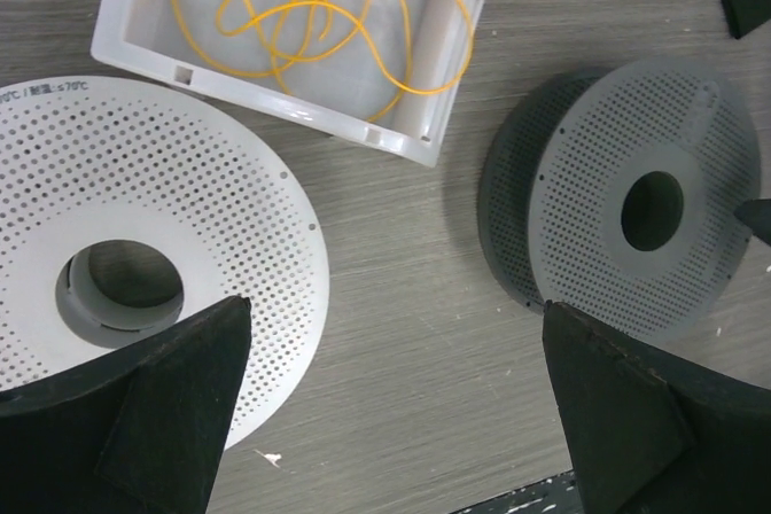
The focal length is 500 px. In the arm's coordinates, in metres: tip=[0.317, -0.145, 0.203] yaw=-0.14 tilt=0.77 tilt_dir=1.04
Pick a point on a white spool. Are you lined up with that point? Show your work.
White spool: at (70, 162)
Spot straight below the gripper: (319, 243)
Offset right in the picture ≈ -0.108 m
Offset up in the picture ≈ 0.043 m
Picture right, in the arm's axes = (cos(yaw), sin(yaw)) = (cos(-0.14), sin(-0.14)) = (0.990, -0.140)
Picture up, in the arm's axes = (-sin(yaw), cos(yaw)) = (0.140, 0.990)
Move = offset right × picture right + offset up × picture up = -0.108 × (0.990, -0.140) + 0.043 × (0.140, 0.990) = (-0.101, 0.058) m
Target = tip + move = (0.317, -0.145) + (-0.101, 0.058) = (0.216, -0.087) m
Length of the move = √((-0.101)² + 0.058²) = 0.116 m
Lined up (within 0.02 m)? 0.116 ≥ 0.02, so no
